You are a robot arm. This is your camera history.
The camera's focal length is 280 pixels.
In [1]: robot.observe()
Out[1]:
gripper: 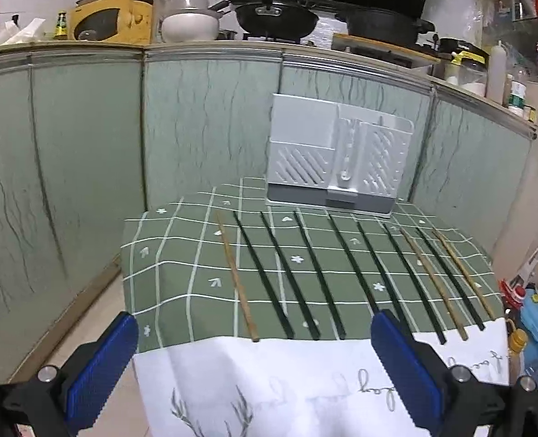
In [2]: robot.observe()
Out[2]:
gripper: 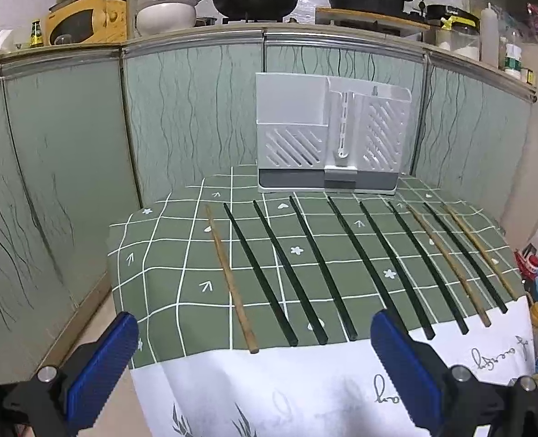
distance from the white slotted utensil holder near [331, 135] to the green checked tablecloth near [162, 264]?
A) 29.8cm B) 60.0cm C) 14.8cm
A)
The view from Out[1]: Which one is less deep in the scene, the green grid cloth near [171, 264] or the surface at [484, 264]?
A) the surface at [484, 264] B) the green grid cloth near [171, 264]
B)
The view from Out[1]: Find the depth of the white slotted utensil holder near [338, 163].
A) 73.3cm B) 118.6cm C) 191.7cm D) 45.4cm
D)
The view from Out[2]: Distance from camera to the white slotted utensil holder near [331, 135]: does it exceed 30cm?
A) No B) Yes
B)
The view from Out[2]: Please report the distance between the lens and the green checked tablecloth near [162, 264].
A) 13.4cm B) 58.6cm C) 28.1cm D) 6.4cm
C)
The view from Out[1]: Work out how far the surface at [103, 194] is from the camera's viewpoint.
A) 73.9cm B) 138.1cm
A)
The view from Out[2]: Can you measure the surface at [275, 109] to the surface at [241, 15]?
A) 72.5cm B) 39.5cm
A)
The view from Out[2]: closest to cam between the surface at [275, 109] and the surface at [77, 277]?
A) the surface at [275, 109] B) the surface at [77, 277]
A)
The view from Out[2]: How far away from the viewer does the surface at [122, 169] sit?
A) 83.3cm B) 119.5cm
A)
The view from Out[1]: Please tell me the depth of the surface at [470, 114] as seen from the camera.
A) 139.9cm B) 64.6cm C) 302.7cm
B)
